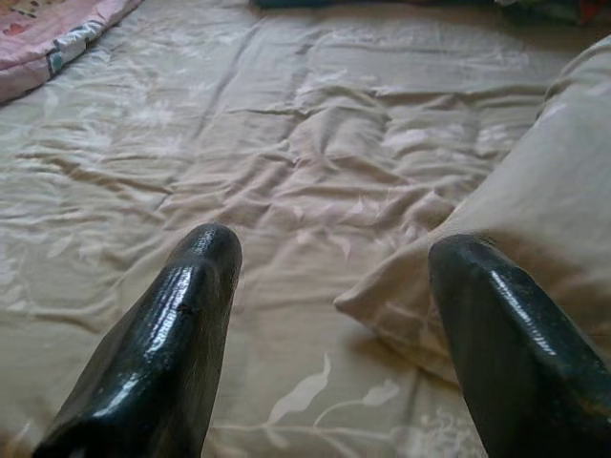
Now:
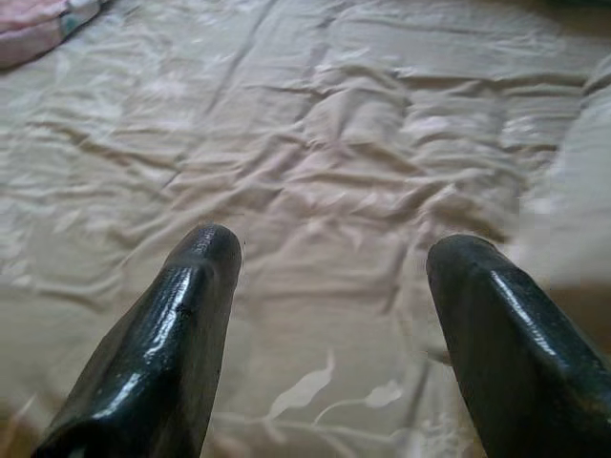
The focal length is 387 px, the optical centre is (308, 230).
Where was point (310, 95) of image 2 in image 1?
[293, 116]
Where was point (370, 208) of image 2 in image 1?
[357, 217]
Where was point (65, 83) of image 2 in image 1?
[54, 116]
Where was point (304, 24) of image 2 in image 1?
[283, 51]
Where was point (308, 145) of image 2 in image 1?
[294, 162]
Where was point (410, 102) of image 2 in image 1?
[389, 118]
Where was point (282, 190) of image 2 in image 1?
[270, 205]
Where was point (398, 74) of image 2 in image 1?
[376, 93]
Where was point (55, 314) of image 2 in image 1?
[51, 337]
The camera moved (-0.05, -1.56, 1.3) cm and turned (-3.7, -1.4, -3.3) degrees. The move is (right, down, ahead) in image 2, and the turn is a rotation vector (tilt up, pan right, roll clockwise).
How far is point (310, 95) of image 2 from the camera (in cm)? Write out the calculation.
Same point in image 1: (293, 116)
Lens distortion: small
With the camera's turn undone = (293, 116) rotated by (3.7, 1.4, 3.3) degrees = (310, 88)
Shift in y = 88 - 95 = -7 px, too small to triangulate
Estimated depth ≈ 59.2 cm
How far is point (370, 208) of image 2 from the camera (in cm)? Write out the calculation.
Same point in image 1: (357, 217)
Lens distortion: small
With the camera's turn undone = (357, 217) rotated by (3.7, 1.4, 3.3) degrees = (368, 195)
Shift in y = 195 - 208 = -13 px
Pixels from centre = 195 - 230 = -35 px
Depth = (focal length * move down - pixels from centre * move ahead) / shift = (387 * (-1.56) - (-35) * 1.3) / (-13) = (-603.72 - (-45.5)) / (-13) = -558.22 / (-13) = 42.9 cm
